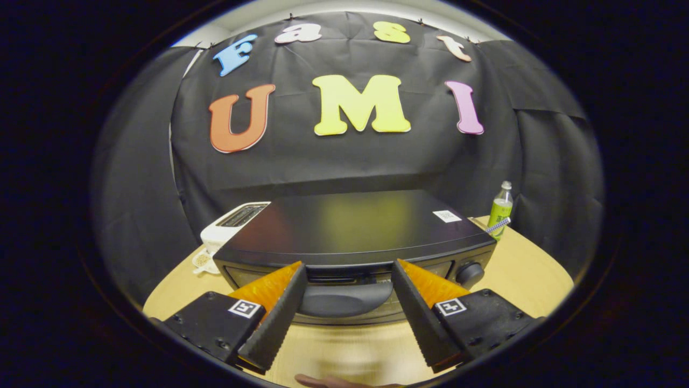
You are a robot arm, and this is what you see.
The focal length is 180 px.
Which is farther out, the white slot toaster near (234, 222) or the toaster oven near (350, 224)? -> The white slot toaster.
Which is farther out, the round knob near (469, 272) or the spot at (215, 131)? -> The spot at (215, 131).
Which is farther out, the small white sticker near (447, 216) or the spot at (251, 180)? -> The spot at (251, 180).
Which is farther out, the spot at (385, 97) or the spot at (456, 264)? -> The spot at (385, 97).
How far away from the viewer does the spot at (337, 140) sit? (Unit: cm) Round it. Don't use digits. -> Fifty-nine centimetres.
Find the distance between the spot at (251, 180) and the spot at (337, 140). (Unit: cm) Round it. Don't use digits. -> Thirty-six centimetres.
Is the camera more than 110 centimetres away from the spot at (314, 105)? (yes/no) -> No.
